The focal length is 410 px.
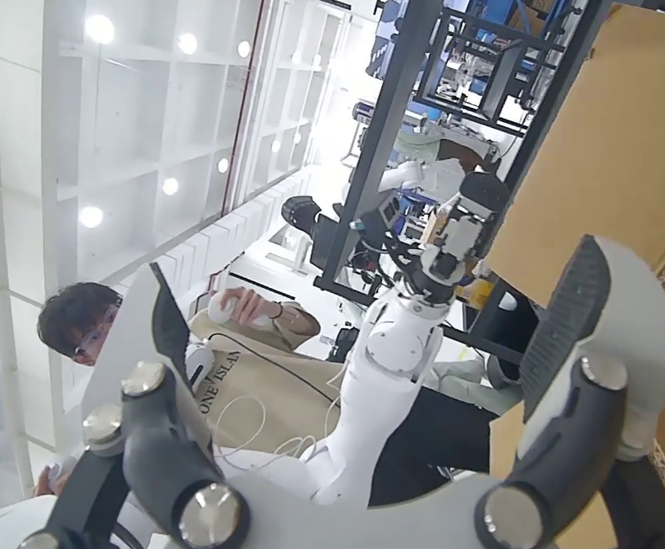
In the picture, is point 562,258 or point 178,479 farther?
point 562,258

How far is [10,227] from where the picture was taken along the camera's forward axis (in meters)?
4.046

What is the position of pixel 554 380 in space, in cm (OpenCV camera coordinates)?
(4.2, 2.1, 7.6)

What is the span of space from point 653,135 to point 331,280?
2.157 ft

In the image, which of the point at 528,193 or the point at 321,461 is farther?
the point at 321,461

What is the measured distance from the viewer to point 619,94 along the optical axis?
240 mm

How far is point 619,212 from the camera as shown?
26.2 centimetres

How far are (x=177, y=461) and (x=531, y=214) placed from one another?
0.987 ft

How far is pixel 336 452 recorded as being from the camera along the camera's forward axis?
0.646 metres

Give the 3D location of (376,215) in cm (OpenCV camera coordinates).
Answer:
(4.7, -6.4, 47.5)

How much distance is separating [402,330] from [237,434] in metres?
0.496

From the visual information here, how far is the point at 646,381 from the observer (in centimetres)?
6.9

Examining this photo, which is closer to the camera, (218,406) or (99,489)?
(99,489)

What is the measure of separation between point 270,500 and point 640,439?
65 mm

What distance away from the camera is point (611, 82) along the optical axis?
0.241m

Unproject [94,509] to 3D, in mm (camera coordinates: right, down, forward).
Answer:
(-41, 41, 79)

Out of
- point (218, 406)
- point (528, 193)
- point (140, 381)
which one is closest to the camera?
point (140, 381)

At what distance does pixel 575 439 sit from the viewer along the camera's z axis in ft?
0.206

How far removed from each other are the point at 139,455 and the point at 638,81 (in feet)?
1.053

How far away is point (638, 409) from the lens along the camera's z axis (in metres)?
0.070

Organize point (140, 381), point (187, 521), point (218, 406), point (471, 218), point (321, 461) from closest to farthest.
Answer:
point (187, 521) → point (140, 381) → point (471, 218) → point (321, 461) → point (218, 406)

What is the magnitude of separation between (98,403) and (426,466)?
3.004 feet

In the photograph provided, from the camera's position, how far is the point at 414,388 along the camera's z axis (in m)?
0.573
